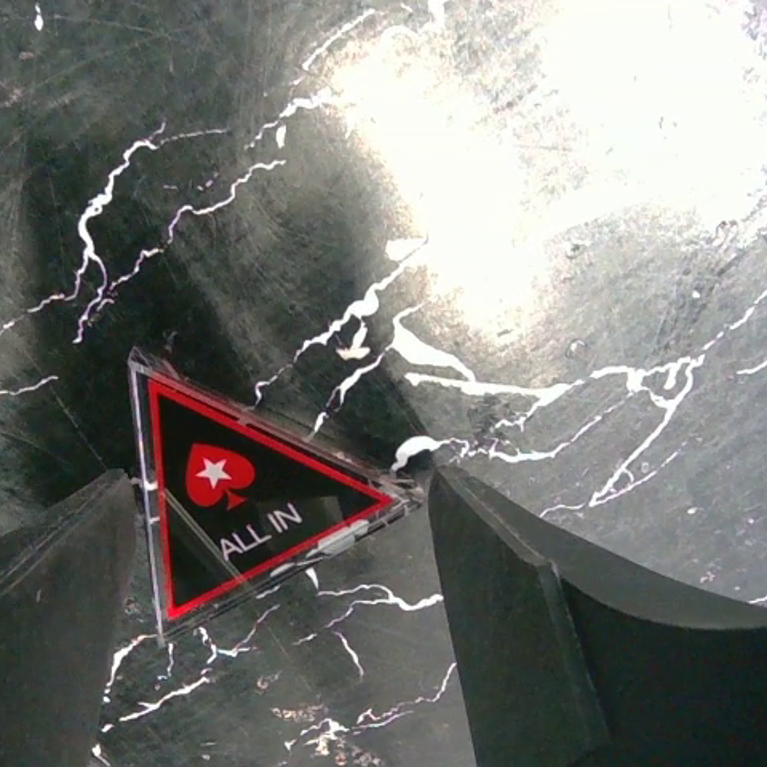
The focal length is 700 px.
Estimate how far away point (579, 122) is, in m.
0.131
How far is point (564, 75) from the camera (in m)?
0.128
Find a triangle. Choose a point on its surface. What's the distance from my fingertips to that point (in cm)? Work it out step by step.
Where the fingertips would meet: pixel (283, 479), depth ≈ 14.9 cm
Triangle: pixel (259, 502), depth ≈ 15.3 cm
Ahead = object depth - fingertip depth = 15.3 - 14.9 = 0.4 cm
Right of the fingertips ≈ -0.5 cm
Down from the fingertips ≈ 0.6 cm
Total distance = √(ahead² + right² + down²) = √(0.4² + (-0.5)² + 0.6²) = 0.9 cm
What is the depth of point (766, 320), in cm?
15.0
